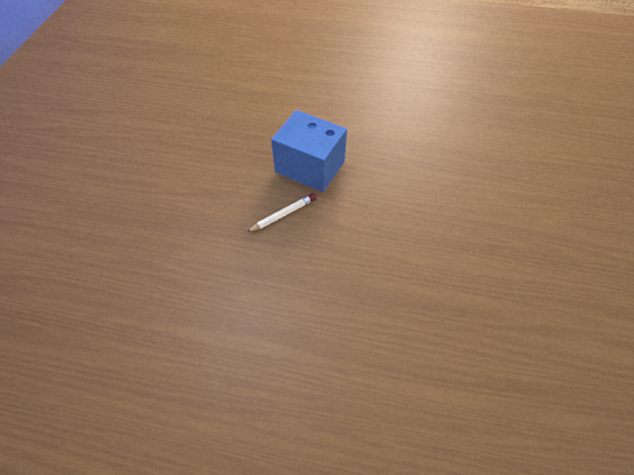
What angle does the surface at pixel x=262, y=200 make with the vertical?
90°

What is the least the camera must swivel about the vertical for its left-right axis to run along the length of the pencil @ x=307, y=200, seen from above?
34°

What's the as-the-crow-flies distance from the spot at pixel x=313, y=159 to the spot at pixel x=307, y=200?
4.6 cm

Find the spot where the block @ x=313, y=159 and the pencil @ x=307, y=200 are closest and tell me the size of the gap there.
1.0 cm

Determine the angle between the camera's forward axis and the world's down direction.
33°

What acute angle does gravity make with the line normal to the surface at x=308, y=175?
90°

